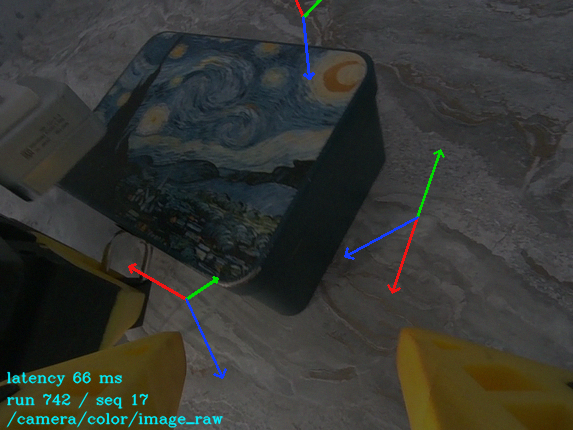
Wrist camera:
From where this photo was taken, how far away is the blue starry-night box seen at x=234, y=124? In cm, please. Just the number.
17.7
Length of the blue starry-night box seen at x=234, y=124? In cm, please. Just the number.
18.1
